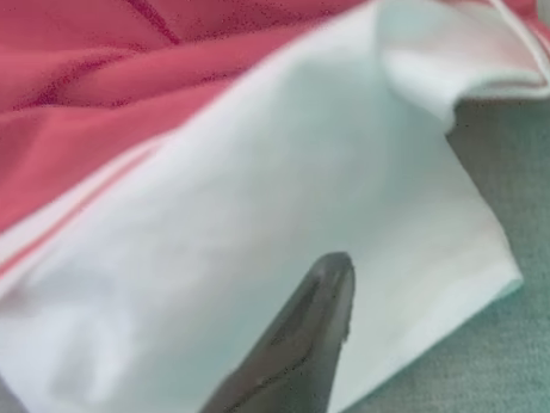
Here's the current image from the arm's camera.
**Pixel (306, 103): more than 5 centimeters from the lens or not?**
Yes.

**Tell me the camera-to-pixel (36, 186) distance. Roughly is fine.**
The camera is separated from pixel (36, 186) by 15 centimeters.

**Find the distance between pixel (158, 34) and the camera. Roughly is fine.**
Pixel (158, 34) is at a depth of 16 centimeters.

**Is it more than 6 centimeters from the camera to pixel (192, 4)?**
Yes.

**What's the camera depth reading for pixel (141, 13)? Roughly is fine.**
The range from the camera to pixel (141, 13) is 16 centimeters.

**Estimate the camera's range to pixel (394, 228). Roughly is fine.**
Pixel (394, 228) sits 13 centimeters from the camera.

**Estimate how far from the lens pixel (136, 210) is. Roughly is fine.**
Pixel (136, 210) appears at a camera distance of 13 centimeters.

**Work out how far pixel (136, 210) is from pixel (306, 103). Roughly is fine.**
The Euclidean distance from pixel (136, 210) to pixel (306, 103) measures 4 centimeters.

